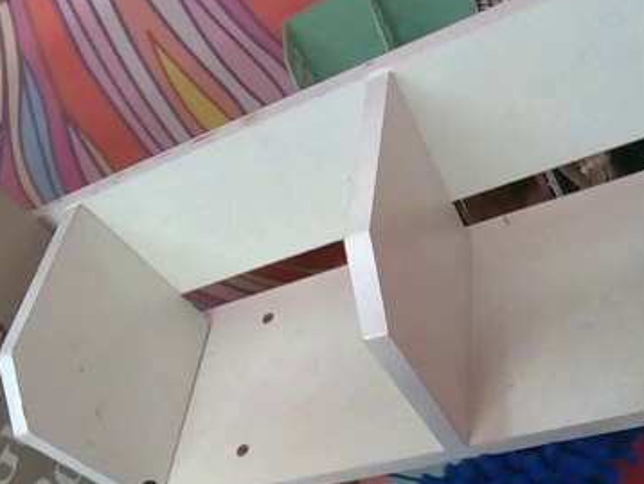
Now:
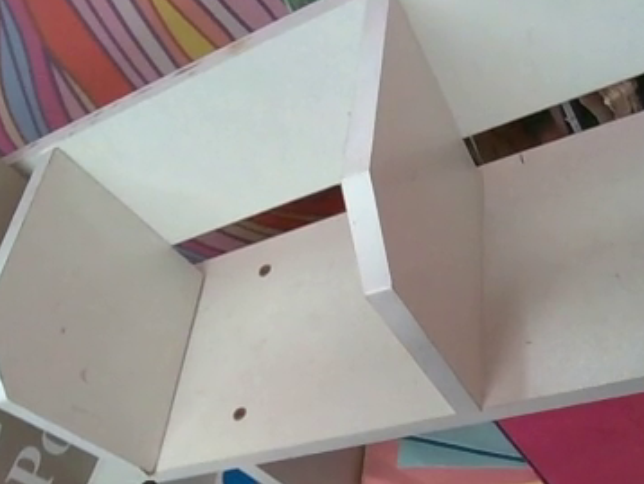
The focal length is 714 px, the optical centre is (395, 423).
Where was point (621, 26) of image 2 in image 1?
[593, 107]
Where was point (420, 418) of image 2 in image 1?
[411, 454]
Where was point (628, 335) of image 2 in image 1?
[601, 379]
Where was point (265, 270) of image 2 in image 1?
[268, 318]
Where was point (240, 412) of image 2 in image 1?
[242, 449]
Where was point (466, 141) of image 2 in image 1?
[456, 204]
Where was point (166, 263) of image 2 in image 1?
[176, 310]
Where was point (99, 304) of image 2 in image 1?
[114, 347]
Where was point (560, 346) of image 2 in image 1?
[540, 389]
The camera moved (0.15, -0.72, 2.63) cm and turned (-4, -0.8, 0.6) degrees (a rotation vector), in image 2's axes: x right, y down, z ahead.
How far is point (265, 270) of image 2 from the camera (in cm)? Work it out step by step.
In image 1: (268, 318)
Lens distortion: small
With the camera's turn undone = (268, 318) rotated by (4, 0.8, -0.6) degrees = (275, 268)
Disparity in x = 275 − 265 = 10 px
Pixels from centre = 275 − 395 = -120 px
Depth = (focal length × move right − pixels from centre × move ahead) ÷ disparity = (714 × 0.15 − (-120) × 2.63) ÷ 10 = (107.1 − (-315.6)) ÷ 10 = 422.7 ÷ 10 = 42.3 cm
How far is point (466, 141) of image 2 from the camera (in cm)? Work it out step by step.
In image 1: (456, 204)
Lens distortion: small
With the camera's turn undone = (456, 204) rotated by (4, 0.8, -0.6) degrees = (465, 147)
Disparity in y = 147 − 141 = 6 px, too small to triangulate
Depth by eye ≈ 35.5 cm
